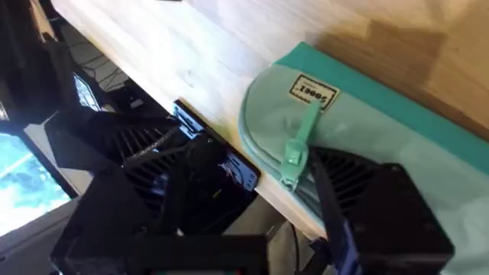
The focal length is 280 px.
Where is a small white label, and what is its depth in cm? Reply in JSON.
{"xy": [309, 90], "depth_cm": 21.0}
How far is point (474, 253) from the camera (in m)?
0.179
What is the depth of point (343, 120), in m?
0.203
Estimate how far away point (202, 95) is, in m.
0.428
